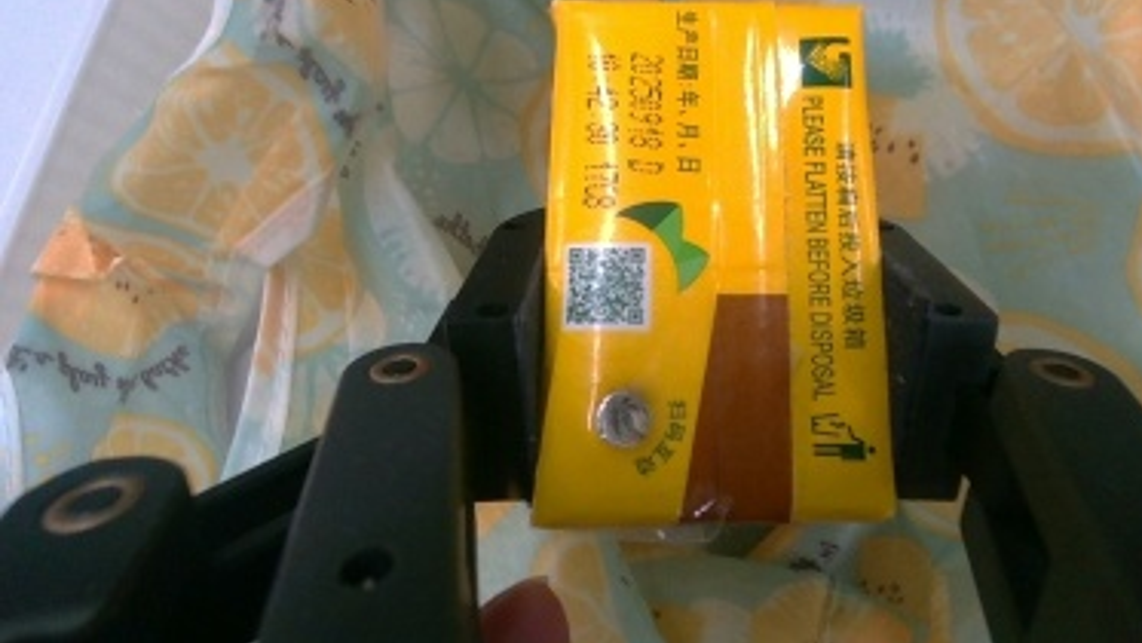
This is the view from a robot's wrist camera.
Measured across, the yellow drink carton located at 717,372 comes to 4.4 centimeters.
At full length, the yellow drink carton located at 717,372 measures close to 7.0 centimeters.
The range from the camera to the cloth located at 264,249 is 13.0 centimeters.
